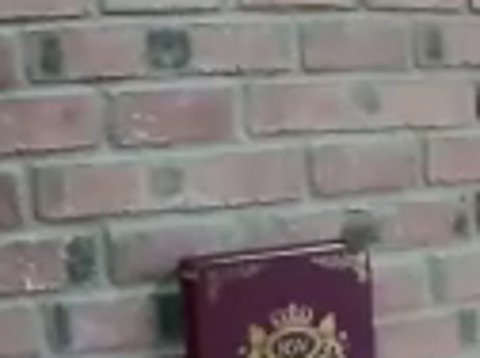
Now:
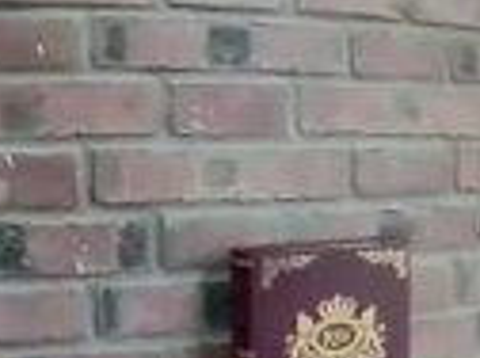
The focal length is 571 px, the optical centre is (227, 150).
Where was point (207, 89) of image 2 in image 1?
[148, 96]
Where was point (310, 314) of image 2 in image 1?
[263, 324]
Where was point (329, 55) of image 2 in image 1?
[276, 50]
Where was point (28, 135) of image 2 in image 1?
out of view
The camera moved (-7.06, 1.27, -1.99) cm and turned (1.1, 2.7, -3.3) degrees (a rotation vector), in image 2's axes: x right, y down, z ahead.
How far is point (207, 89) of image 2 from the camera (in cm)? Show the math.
Same point in image 1: (148, 96)
Lens distortion: small
With the camera's turn undone = (148, 96) rotated by (-1.1, -2.7, 3.3) degrees = (124, 101)
Disparity in x = 124 − 207 = -83 px
Pixels from centre = 124 − 227 = -103 px
Depth = (focal length × move right − pixels from centre × move ahead) ÷ disparity = (571 × (-7.06) − (-103) × (-1.99)) ÷ (-83) = (-4031.26 − 204.97) ÷ (-83) = -4236.23 ÷ (-83) = 51.0 cm
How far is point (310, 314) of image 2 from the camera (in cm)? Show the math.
Same point in image 1: (263, 324)
Lens distortion: too large to triangulate
Estimated depth ≈ 46.7 cm
